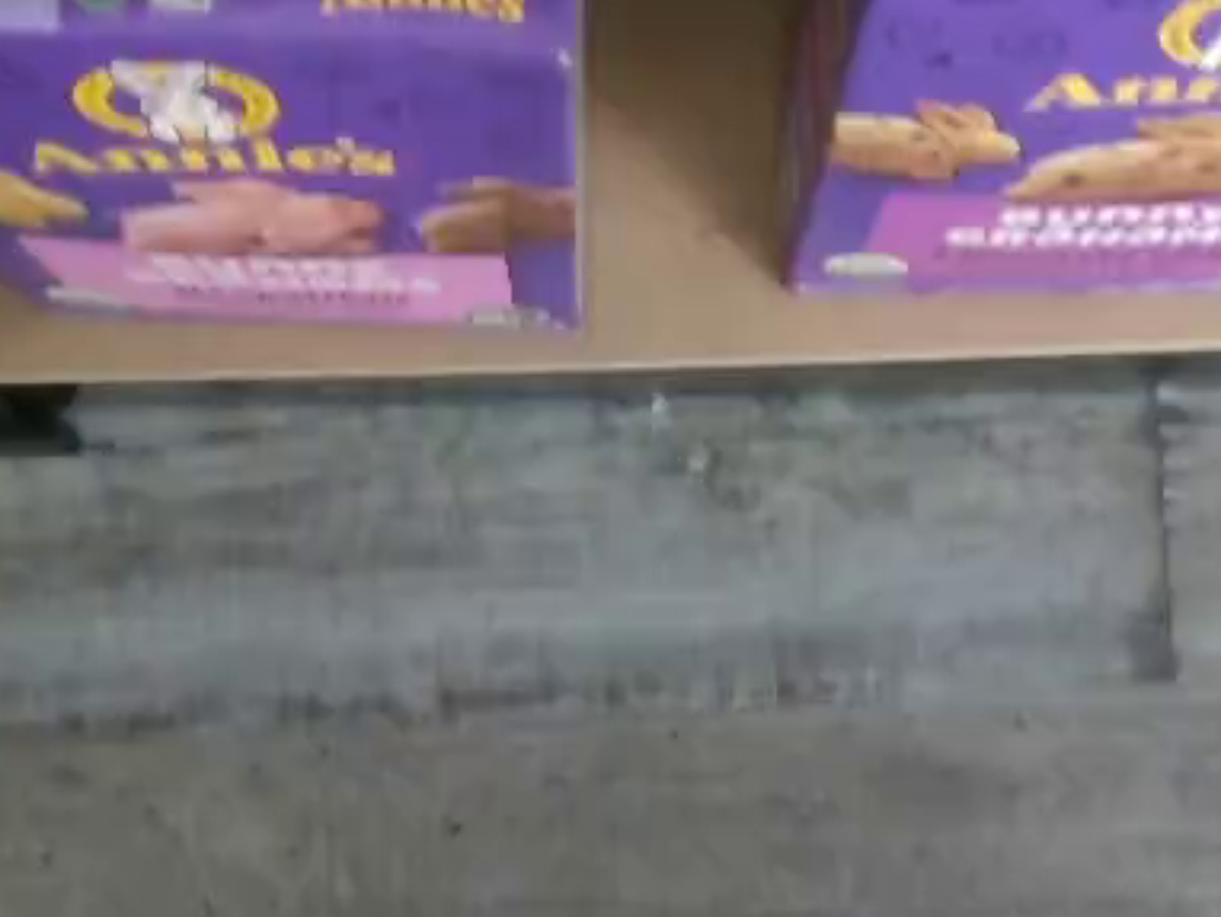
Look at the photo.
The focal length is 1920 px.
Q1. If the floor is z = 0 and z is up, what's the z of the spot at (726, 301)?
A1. 71mm

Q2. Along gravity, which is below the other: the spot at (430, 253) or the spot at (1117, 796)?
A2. The spot at (1117, 796)

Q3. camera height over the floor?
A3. 567mm

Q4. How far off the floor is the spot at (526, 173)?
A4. 206mm

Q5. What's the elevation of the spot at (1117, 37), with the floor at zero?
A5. 235mm

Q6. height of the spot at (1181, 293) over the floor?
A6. 78mm

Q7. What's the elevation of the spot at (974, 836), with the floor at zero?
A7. 0mm

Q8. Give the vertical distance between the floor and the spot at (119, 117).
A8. 237mm

